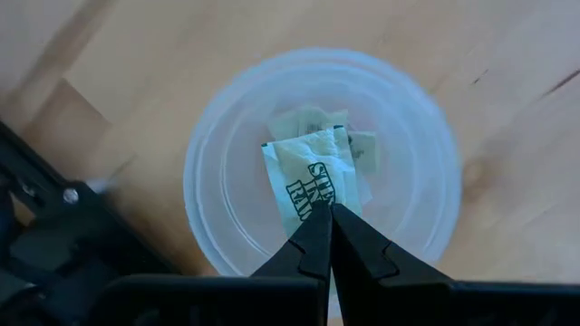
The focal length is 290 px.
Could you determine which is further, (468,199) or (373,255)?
(468,199)

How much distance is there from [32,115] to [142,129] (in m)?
0.075

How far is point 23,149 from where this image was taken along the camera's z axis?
0.195 meters

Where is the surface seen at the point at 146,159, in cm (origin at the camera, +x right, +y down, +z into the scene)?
(-9.8, -0.4, 19.6)

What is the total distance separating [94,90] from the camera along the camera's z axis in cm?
18.9

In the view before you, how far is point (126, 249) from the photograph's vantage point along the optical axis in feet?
0.638

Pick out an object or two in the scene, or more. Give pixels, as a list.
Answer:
- clear round bin (208,181)

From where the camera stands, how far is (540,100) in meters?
0.183

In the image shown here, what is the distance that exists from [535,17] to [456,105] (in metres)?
0.067

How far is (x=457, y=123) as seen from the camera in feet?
0.611

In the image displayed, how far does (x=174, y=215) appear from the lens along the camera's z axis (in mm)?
202

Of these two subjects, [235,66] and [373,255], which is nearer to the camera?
[373,255]

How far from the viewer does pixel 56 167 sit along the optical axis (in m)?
0.199

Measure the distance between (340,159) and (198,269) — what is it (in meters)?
0.146

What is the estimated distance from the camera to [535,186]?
0.191 m

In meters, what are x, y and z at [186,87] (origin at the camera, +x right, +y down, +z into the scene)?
(-0.068, -0.051, 0.187)

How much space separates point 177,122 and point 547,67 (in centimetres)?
23.6

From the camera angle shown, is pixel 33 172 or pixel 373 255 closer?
pixel 373 255
